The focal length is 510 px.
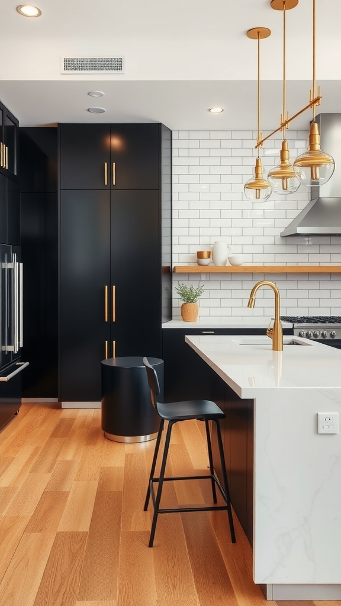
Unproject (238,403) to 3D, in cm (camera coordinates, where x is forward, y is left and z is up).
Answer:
(252, -34, -50)

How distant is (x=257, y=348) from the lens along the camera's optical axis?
120 inches

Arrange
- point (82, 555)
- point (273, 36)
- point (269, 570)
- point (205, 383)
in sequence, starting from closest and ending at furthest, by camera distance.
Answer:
point (269, 570) → point (82, 555) → point (273, 36) → point (205, 383)

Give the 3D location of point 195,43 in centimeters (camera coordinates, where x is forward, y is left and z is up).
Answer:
(384, -18, 195)

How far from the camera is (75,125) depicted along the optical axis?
4891mm

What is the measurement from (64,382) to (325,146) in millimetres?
3307

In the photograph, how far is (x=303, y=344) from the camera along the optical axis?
3.37 m

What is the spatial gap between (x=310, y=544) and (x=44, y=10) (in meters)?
3.43

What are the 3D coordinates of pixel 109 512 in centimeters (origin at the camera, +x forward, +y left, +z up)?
(275, 33, -113)

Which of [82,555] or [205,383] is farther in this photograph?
[205,383]

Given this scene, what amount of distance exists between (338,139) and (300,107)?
1.57 feet

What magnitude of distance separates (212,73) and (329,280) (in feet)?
8.19

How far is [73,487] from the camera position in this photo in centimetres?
309

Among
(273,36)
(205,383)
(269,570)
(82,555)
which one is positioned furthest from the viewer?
(205,383)

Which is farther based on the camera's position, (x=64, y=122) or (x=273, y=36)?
(x=64, y=122)

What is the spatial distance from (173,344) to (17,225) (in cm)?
185

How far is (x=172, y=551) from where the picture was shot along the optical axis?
235 cm

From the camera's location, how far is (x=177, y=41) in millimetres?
3830

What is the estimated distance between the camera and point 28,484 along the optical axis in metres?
3.12

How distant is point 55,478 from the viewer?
3230 mm

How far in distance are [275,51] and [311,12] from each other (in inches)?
20.0

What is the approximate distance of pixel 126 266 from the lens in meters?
4.95

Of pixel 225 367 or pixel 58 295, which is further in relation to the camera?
pixel 58 295
